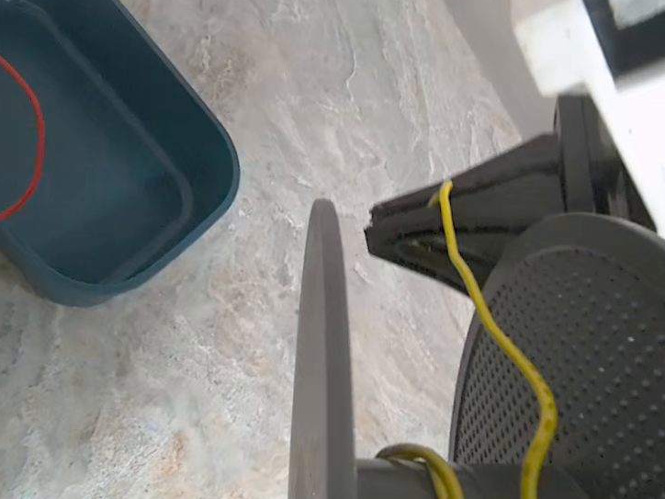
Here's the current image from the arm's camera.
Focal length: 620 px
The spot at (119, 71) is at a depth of 46.0 centimeters.
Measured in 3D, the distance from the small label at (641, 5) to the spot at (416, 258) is 12.7 centimeters.
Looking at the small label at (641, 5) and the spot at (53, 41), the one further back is the spot at (53, 41).
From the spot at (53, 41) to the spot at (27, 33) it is 1.9 centimeters.
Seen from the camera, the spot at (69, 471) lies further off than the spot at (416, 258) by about 11.9 centimeters.
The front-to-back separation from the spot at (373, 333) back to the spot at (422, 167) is 11.1 centimeters.
